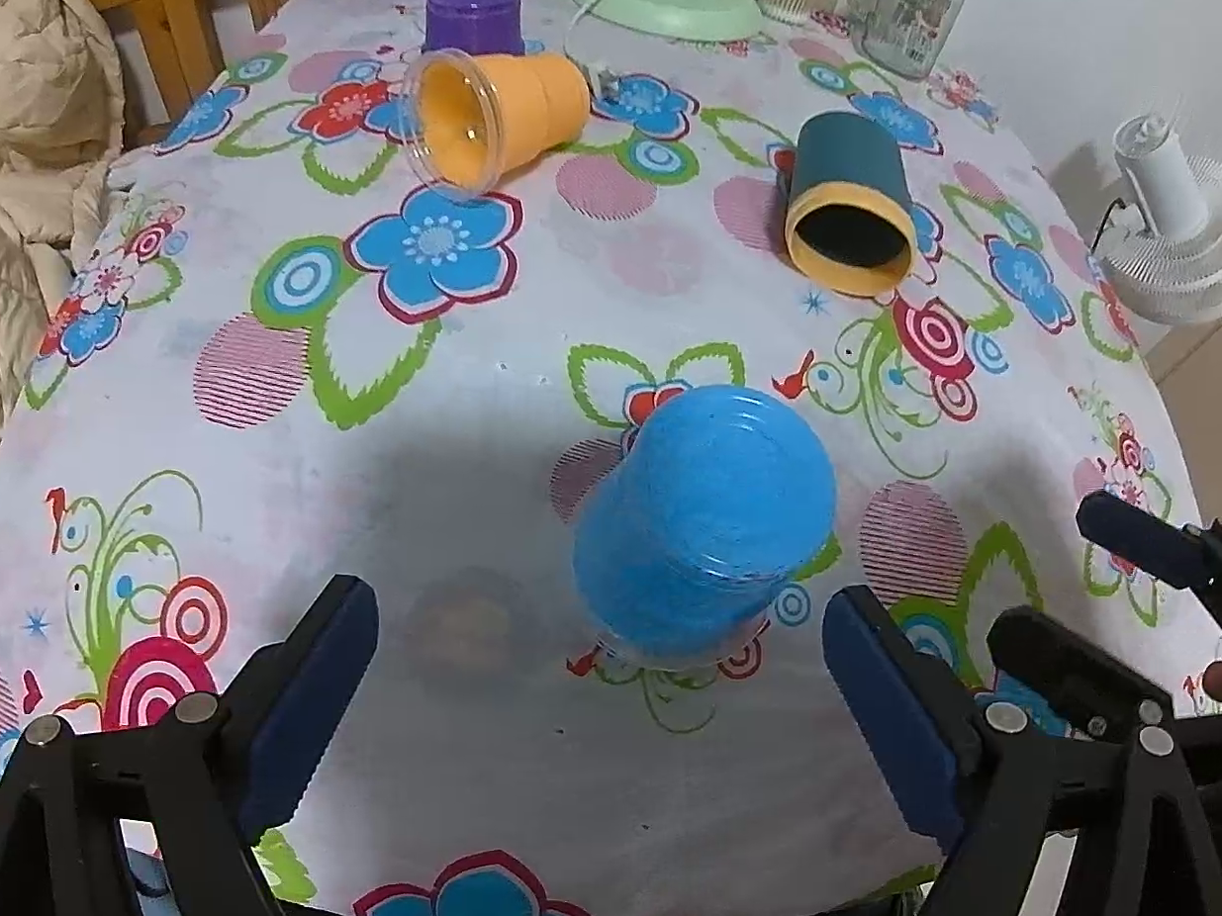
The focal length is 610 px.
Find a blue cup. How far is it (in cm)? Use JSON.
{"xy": [717, 503], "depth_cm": 13.8}
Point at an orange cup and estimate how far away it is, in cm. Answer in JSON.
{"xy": [487, 115], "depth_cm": 24.1}
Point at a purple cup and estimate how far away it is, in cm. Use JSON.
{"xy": [476, 13], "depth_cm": 26.7}
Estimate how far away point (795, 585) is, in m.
0.213
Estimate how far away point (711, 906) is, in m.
0.151
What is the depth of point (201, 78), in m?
0.529
